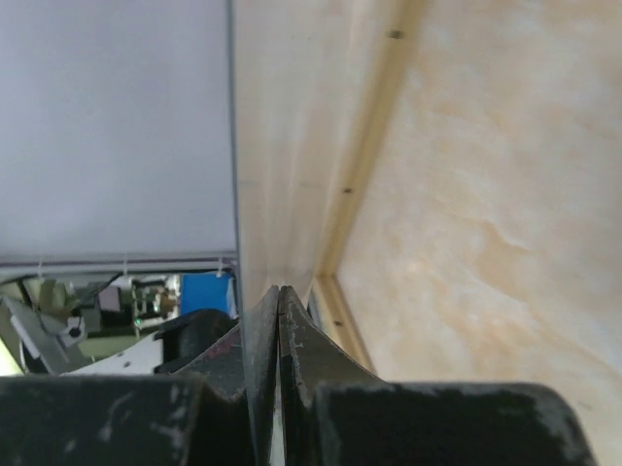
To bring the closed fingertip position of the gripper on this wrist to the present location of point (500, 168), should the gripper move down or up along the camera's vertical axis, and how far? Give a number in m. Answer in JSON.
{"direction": "up", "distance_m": 0.052}

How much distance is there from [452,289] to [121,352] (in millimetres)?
338

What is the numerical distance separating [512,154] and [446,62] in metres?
0.076

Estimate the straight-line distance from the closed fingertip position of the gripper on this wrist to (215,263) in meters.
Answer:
0.665

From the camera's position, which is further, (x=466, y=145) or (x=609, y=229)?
(x=466, y=145)

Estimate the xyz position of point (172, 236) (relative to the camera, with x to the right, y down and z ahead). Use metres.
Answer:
(-0.246, 0.006, 0.733)

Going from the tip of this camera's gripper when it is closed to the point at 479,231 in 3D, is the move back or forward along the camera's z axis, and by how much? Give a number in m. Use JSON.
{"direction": "forward", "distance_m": 0.071}

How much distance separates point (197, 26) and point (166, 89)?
0.296 feet

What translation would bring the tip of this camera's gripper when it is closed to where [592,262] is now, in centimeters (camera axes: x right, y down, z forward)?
(11.8, -1.0, 1.4)

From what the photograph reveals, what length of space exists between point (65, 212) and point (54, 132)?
15.5 cm

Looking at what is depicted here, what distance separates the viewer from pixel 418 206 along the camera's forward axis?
0.882 feet

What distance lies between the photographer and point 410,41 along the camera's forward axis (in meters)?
0.270

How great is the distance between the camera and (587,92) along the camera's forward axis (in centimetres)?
16.3

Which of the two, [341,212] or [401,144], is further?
[341,212]

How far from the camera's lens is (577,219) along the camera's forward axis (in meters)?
0.168

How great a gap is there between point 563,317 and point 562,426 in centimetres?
16.6

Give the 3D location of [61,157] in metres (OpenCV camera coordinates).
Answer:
(-0.340, -0.103, 0.552)

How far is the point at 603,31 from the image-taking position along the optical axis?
0.156m

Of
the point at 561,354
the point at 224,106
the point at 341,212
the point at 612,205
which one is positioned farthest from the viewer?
the point at 224,106

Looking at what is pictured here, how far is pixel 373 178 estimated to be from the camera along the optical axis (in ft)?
1.060

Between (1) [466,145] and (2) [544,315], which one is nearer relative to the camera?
(2) [544,315]

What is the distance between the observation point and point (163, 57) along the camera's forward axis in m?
0.479

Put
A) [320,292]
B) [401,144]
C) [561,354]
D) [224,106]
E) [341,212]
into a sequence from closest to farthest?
[561,354], [401,144], [341,212], [320,292], [224,106]

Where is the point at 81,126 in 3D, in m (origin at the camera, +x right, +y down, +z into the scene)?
(-0.296, -0.137, 0.523)

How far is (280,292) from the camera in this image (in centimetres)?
13.3

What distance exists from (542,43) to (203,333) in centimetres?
35.5

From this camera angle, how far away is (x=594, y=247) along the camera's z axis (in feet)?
0.531
